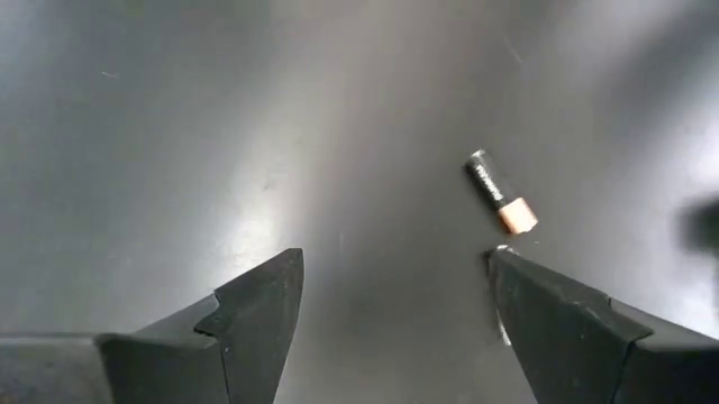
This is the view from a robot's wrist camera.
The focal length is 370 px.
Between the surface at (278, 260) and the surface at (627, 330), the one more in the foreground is the surface at (627, 330).
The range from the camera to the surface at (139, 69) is 9.4 in.
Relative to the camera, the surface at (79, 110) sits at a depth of 9.1 in.
